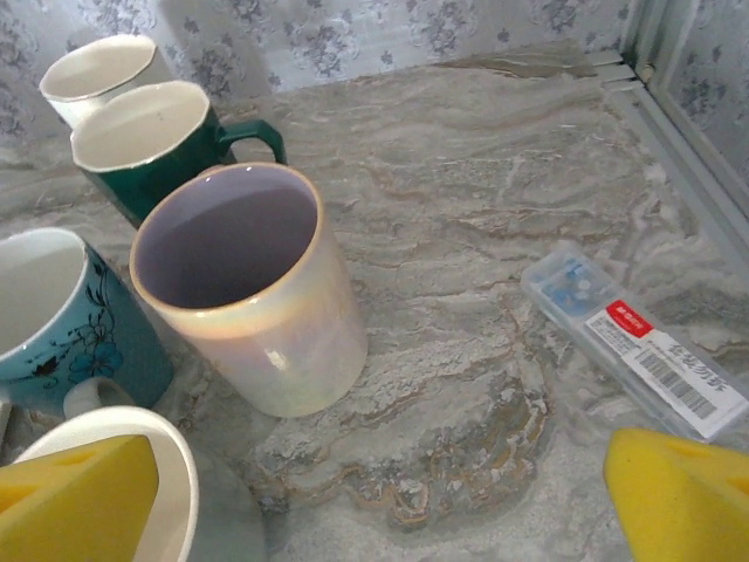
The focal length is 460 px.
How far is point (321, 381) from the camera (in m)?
0.234
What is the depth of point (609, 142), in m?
0.358
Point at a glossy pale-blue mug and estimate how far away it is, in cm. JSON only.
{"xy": [74, 327], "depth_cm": 20.4}
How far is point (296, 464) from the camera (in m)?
0.247
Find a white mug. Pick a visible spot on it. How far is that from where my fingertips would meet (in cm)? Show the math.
Where the fingertips would meet: at (381, 454), depth ≈ 9.3 cm
White mug: at (112, 64), depth ≈ 34.2 cm
Ahead = object depth - fingertip depth = 34.2 - 9.3 = 24.9 cm
Right of the fingertips ≈ -20.0 cm
Down from the fingertips ≈ -19.9 cm
Distance = √(ahead² + right² + down²) = √(24.9² + (-20.0)² + (-19.9)²) = 37.6 cm
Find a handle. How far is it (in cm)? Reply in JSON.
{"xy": [251, 129], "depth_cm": 26.6}
